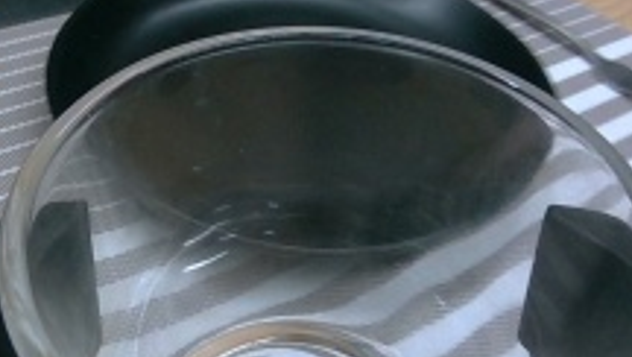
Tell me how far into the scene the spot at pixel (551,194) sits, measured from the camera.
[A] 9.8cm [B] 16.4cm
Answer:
A
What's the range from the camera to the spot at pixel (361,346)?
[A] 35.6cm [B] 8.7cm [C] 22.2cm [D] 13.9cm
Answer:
D
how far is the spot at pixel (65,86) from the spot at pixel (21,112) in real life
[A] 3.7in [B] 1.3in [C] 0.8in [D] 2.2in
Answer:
B
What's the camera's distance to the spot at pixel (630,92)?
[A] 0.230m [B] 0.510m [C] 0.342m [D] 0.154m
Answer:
C
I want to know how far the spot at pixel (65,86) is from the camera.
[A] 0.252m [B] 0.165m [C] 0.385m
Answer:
A
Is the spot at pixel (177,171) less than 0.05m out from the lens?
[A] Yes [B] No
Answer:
B
